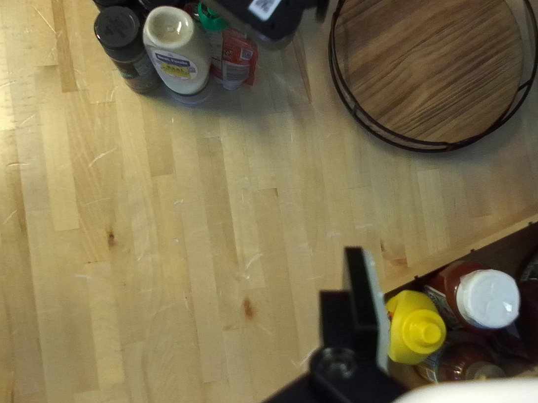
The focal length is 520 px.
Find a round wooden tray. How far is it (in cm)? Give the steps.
Pixel: (435, 70)
Opposite edges: (332, 76), (534, 76)
Span in pixels = 534 - 332 = 202 px
Physical span ≈ 24.1 cm
Depth = focal length × physical span / span in pixels = 520 × 24.1 / 202 = 62.0 cm
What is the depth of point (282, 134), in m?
0.61
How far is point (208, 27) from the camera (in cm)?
47.8
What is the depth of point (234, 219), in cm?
60.0
